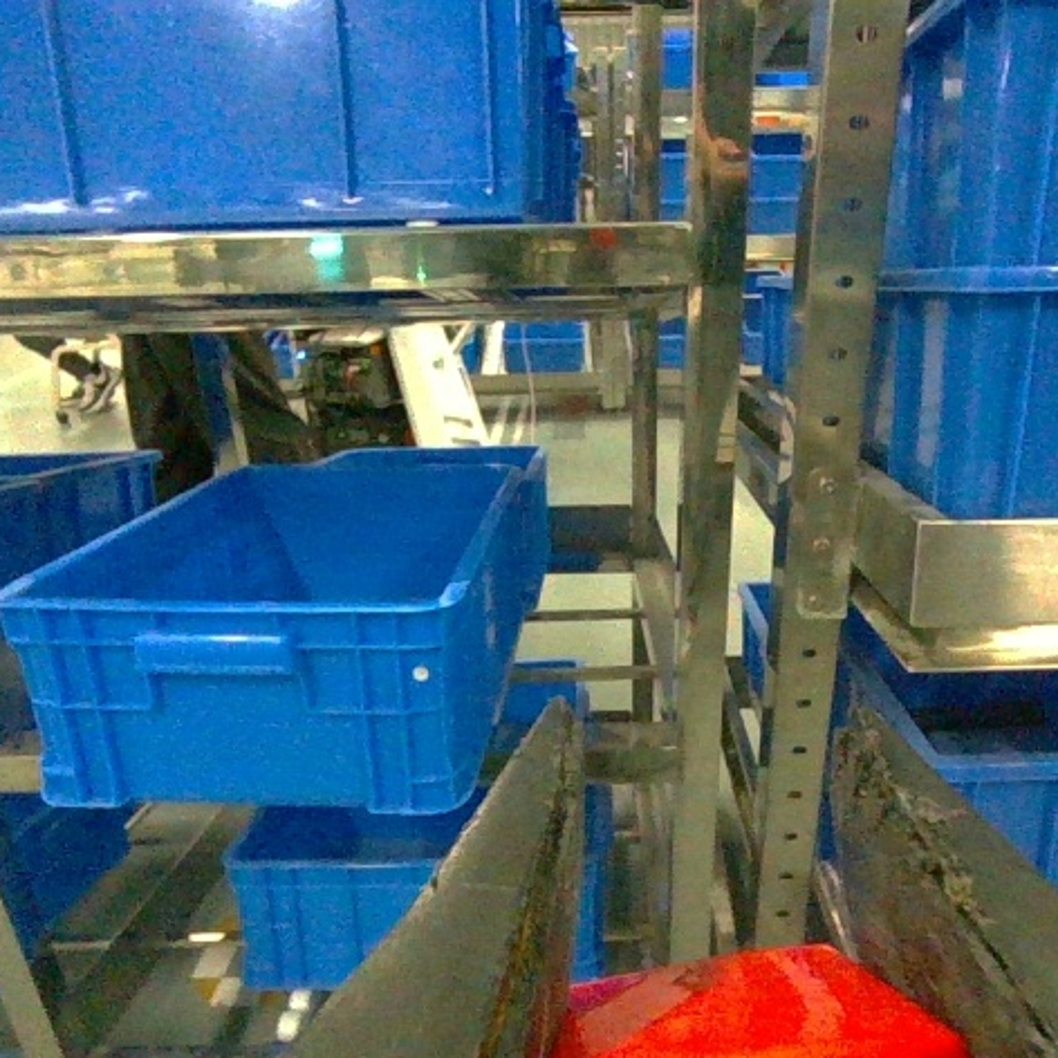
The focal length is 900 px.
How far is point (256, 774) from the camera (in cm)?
64.5
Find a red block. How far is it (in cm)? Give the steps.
Pixel: (785, 1009)
Endpoints: (570, 1010), (920, 1010)
Apparent size = 920 - 570 = 350 px
Real size ~ 2.9 cm
Distance = focal length * real size / apparent size = 900 * 2.9 / 350 = 7.5 cm
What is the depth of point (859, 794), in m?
0.09
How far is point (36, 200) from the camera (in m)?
0.62
